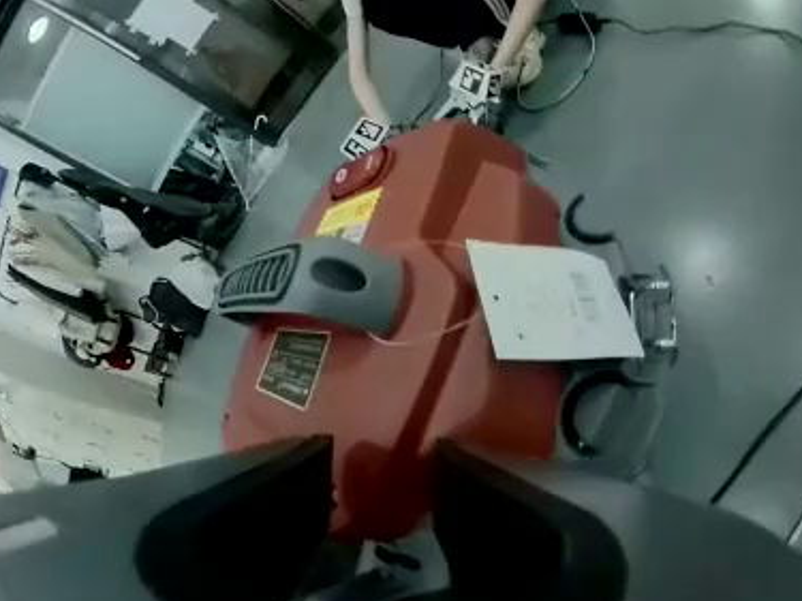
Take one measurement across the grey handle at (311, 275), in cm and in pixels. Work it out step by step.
Real span: about 3.1 cm
Edge pixels: (307, 315), (316, 239)
Span in the image = sqrt((316 - 307)^2 + (315 - 239)^2) = 77 px
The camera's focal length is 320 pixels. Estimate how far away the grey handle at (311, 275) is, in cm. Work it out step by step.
Depth = focal length * real span / span in the image = 320 * 3.1 / 77 = 12.9 cm
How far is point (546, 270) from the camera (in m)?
0.138
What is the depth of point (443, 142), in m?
0.173
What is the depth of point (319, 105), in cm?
208.6
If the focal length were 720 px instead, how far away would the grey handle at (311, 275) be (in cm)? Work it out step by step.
Depth = focal length * real span / span in the image = 720 * 3.1 / 77 = 29.0 cm
